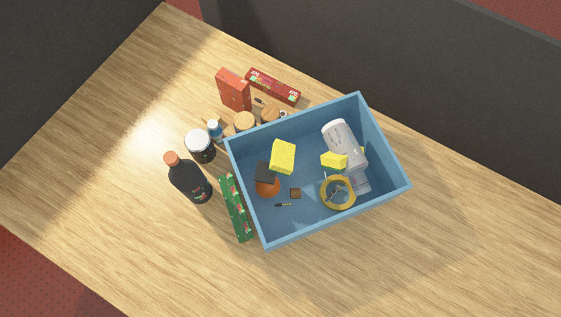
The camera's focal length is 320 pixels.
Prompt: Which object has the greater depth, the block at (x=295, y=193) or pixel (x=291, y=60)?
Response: pixel (x=291, y=60)

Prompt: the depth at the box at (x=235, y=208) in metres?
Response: 0.903

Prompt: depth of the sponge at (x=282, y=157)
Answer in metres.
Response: 0.823

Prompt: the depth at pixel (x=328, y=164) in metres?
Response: 0.828

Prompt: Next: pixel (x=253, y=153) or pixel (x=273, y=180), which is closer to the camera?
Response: pixel (x=273, y=180)

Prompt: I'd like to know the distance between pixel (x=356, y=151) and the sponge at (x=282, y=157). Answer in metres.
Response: 0.189

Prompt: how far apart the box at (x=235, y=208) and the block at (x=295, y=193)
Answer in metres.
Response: 0.178

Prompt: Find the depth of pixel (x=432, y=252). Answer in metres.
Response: 0.912

